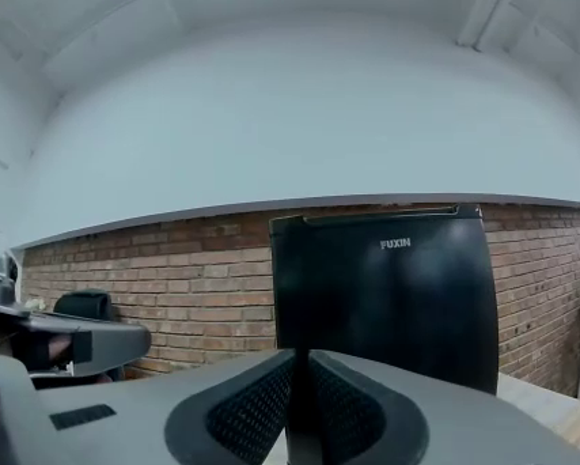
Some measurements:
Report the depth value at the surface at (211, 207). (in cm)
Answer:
78.7 centimetres
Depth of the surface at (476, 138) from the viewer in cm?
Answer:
77.4 centimetres
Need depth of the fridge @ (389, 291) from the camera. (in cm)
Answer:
30.5 centimetres
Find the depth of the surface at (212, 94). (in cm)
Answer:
96.2 centimetres
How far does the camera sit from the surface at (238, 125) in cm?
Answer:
87.7 centimetres
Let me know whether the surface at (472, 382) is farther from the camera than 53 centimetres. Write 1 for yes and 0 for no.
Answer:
0
